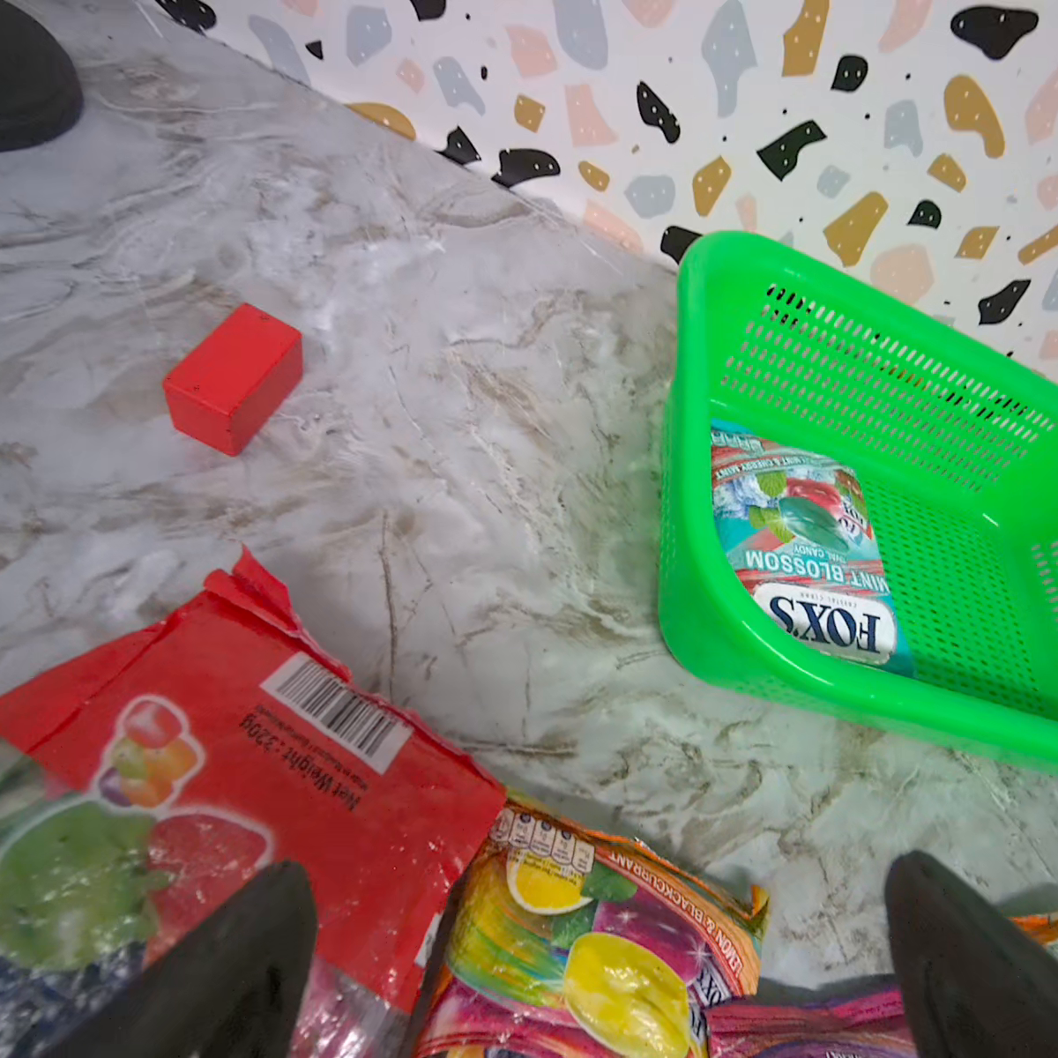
[request] Looking at this photo, what's the depth of the red block at pixel (229,383)?
[reply] 249 mm
[request] Give the true size of the red block at pixel (229,383) along its longest axis.
[reply] 61 mm
